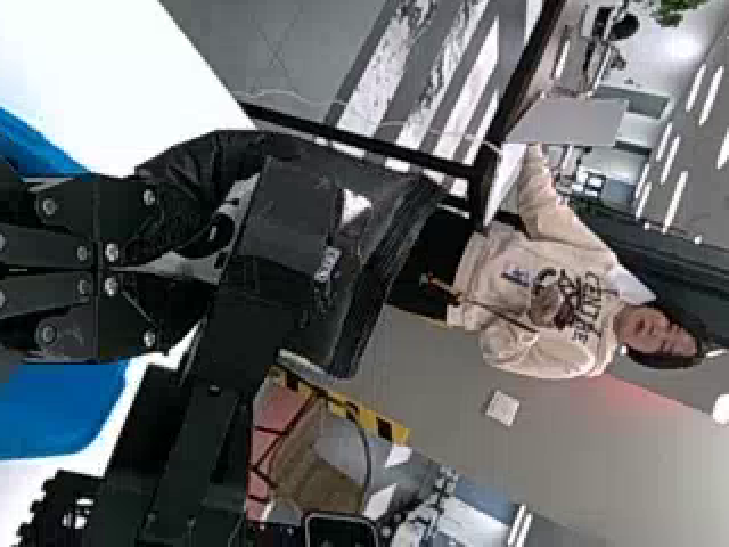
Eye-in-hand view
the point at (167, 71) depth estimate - 0.50 m
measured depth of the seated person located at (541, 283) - 1.46 m
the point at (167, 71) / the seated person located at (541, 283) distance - 1.23 m
